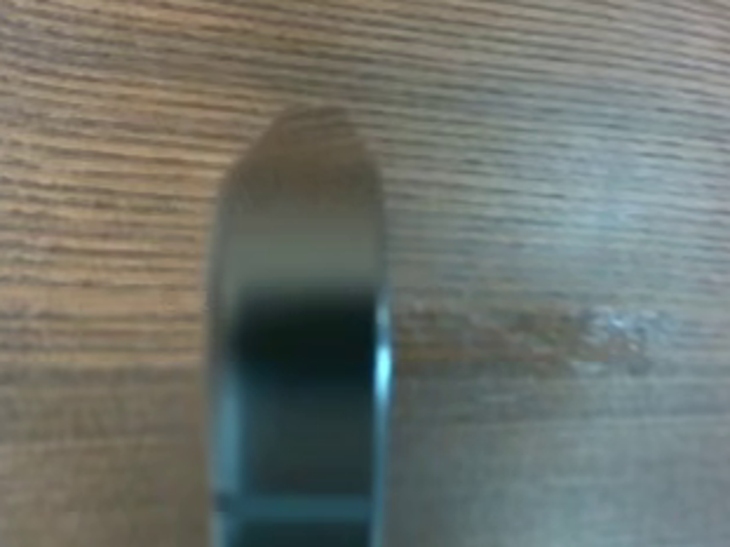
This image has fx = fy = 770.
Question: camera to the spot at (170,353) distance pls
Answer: roughly 144 mm

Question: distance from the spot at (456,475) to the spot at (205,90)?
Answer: roughly 102 mm

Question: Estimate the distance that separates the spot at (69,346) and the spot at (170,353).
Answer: roughly 19 mm

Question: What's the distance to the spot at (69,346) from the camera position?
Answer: roughly 136 mm

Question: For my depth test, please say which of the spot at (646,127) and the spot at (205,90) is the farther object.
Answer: the spot at (646,127)

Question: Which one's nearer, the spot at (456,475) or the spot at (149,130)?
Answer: the spot at (149,130)

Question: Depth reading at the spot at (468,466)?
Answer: roughly 178 mm

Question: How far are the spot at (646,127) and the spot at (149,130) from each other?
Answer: roughly 109 mm

